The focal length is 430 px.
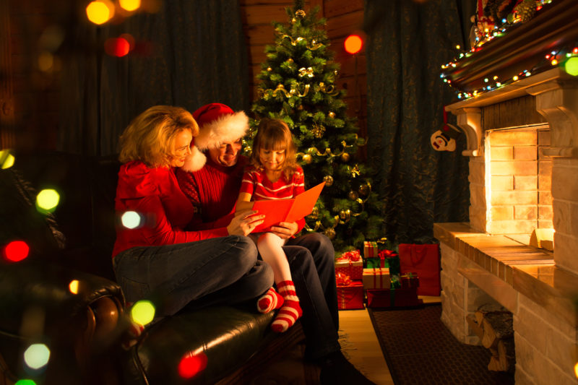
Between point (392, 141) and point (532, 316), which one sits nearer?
point (532, 316)

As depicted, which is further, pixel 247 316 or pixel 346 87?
pixel 346 87

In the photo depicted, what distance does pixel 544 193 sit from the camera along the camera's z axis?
81.4 inches

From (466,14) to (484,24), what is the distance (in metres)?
1.17

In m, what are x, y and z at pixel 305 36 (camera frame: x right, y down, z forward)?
(0.11, -1.02, 2.80)

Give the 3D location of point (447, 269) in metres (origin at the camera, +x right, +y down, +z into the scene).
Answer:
(0.86, 0.42, 2.33)

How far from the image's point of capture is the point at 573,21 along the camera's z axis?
1.24 metres

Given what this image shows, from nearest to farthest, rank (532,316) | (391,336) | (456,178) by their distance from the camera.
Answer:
(532,316) < (391,336) < (456,178)

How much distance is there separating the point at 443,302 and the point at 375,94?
1.67m

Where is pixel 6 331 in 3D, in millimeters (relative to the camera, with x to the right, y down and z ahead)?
(-835, 410, 1268)

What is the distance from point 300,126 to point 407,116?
3.03 ft

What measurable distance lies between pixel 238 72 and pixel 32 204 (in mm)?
2327

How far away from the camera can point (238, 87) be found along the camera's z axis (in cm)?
359

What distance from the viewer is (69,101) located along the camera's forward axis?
366cm

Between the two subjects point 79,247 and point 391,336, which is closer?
point 79,247

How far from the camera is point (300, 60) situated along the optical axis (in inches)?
112

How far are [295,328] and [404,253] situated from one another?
1.36m

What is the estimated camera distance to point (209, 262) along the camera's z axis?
1.51 meters

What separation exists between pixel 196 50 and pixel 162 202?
2305 millimetres

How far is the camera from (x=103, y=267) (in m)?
1.79

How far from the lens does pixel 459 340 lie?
6.87 ft

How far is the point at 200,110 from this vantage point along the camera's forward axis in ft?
6.88

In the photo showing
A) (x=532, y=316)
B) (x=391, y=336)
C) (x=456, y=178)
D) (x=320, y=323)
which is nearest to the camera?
(x=532, y=316)
